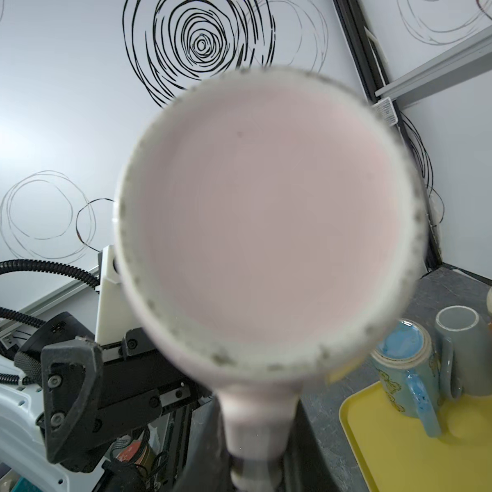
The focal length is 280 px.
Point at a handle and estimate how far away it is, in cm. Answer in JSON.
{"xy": [427, 414], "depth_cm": 34.5}
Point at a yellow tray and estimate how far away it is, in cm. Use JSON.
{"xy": [484, 456], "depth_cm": 33.7}
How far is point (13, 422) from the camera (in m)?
0.329
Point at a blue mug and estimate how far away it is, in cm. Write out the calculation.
Pixel: (405, 357)
Edges: (384, 390), (439, 371)
Size in the image = sqrt((439 - 384)^2 + (390 - 371)^2) = 58 px
True size: about 7.8 cm
Distance = focal length * true size / size in the image = 280 * 7.8 / 58 = 37.7 cm
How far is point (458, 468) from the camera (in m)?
0.340
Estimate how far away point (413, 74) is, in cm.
49.6
